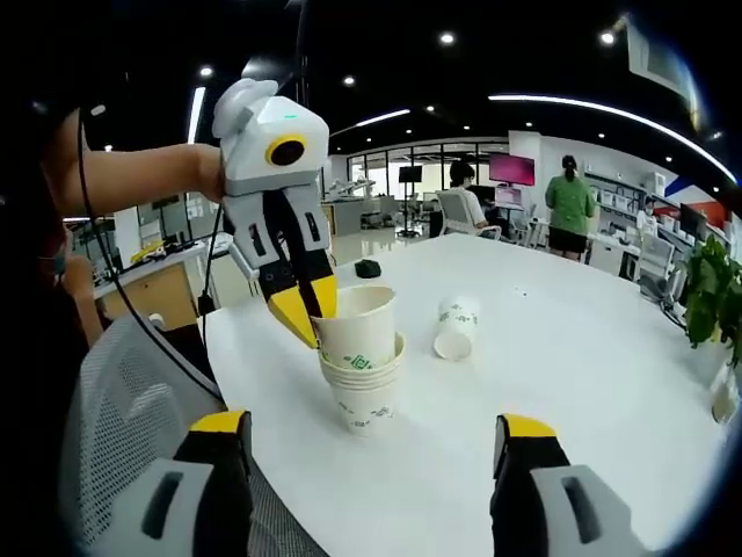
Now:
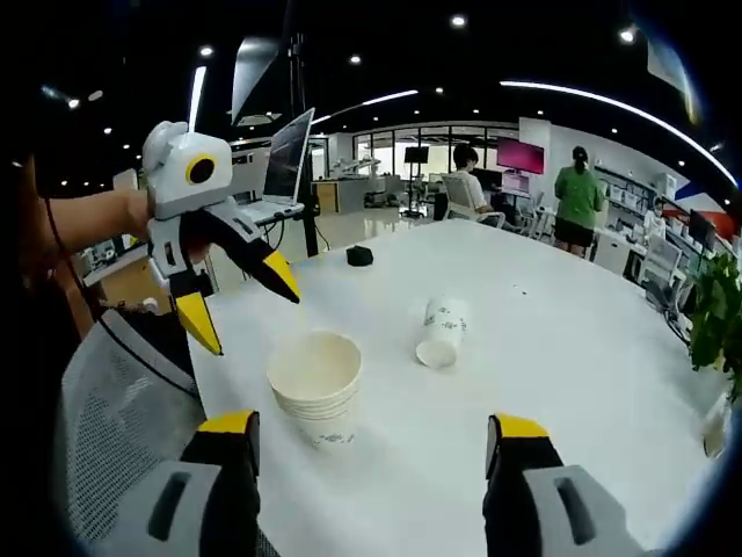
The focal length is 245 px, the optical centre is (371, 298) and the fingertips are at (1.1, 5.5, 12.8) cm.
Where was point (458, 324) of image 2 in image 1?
[471, 318]
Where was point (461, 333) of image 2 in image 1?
[474, 327]
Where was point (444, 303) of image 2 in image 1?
[456, 300]
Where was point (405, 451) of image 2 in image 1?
[433, 433]
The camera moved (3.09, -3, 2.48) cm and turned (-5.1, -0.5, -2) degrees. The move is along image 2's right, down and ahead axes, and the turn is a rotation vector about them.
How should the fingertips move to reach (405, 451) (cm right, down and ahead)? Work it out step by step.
In image 1: (433, 433)
Lens distortion: too large to triangulate
Depth ≈ 20.9 cm
Right of the camera ≈ 3.3 cm
Down from the camera ≈ 15.4 cm
From the fingertips = (right, down, depth) - fingertips = (3.3, 15.4, 20.9) - (1.1, 5.5, 12.8) = (2.2, 9.9, 8.1) cm
Between the fingers? no
